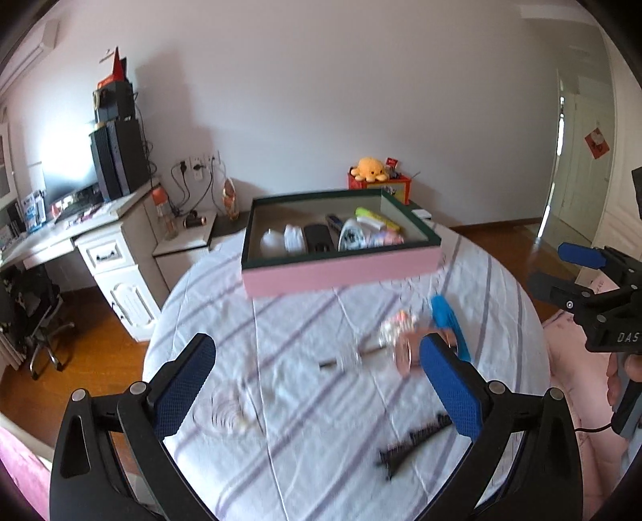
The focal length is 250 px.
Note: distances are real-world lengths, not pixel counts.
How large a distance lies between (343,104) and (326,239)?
1.171 meters

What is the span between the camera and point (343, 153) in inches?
53.47

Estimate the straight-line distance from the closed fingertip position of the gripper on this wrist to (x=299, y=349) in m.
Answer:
0.137

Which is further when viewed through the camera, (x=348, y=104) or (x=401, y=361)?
(x=348, y=104)

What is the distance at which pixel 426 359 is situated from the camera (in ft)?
0.316

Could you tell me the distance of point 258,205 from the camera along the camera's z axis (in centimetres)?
48.8

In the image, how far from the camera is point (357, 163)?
1.406 m

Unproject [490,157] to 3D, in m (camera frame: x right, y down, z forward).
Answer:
(1.484, -0.896, 1.554)

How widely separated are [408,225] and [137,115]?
146.8cm

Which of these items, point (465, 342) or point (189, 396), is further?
point (465, 342)

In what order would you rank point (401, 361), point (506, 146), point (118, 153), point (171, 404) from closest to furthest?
point (171, 404) < point (401, 361) < point (118, 153) < point (506, 146)

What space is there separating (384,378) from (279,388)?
0.103 metres

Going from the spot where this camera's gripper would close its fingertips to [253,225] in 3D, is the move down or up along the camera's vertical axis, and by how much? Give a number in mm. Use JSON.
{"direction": "up", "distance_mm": 105}

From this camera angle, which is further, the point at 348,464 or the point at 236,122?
the point at 236,122

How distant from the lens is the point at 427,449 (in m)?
0.148

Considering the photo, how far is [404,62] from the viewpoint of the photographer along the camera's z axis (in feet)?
3.537

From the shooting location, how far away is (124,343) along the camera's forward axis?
3.450ft

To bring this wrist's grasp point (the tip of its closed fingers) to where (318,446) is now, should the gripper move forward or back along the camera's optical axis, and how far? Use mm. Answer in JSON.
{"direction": "forward", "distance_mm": 34}

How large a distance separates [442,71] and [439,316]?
176.5 cm

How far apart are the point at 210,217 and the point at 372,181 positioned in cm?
90.7

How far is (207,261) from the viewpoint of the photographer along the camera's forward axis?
1.320 ft

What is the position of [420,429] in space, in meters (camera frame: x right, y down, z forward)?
(0.092, 0.145, 0.166)

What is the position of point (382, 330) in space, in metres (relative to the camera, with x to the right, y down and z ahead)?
(0.070, 0.070, 0.247)

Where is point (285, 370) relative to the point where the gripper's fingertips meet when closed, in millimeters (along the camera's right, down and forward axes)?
(-29, 73, 101)

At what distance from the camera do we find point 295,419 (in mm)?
187

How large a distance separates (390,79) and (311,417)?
1.634 meters

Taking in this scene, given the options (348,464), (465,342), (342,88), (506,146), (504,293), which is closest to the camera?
(348,464)
